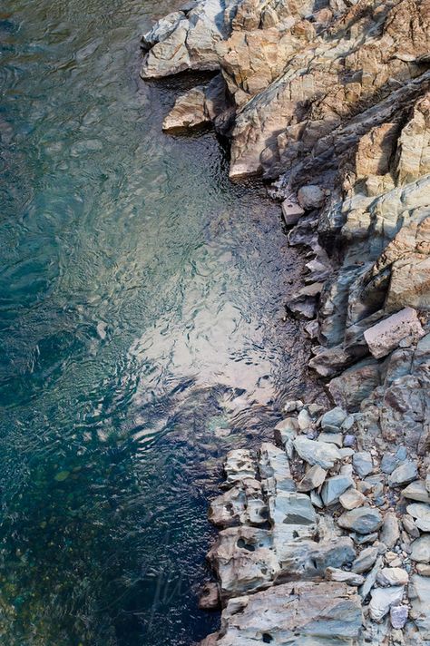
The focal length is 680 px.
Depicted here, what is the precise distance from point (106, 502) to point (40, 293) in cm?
653

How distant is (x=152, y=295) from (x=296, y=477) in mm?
6685

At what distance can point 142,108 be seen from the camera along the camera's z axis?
24266mm

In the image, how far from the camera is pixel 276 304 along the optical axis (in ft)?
56.4

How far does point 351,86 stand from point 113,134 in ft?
26.8

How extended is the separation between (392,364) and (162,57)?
17493 millimetres

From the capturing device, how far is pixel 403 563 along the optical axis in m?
10.6

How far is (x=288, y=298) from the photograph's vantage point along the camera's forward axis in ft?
56.4

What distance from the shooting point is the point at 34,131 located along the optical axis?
23.2 m

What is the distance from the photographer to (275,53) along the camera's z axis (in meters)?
22.4

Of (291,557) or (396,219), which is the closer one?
(291,557)

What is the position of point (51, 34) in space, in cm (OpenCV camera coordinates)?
(-680, -1196, 2808)

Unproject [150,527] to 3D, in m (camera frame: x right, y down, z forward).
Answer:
(-1.24, 3.90, 12.89)

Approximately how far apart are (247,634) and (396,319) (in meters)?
6.44

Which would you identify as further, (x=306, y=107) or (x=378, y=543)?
(x=306, y=107)

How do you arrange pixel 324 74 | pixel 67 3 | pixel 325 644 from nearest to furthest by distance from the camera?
pixel 325 644
pixel 324 74
pixel 67 3

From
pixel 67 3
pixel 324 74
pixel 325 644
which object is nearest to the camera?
pixel 325 644

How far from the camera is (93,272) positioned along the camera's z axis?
18.2 m

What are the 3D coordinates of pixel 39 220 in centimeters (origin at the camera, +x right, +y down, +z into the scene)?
(-513, -298, 1977)

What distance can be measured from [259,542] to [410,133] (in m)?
10.3

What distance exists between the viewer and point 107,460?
14.0 m

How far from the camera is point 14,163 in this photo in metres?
21.9
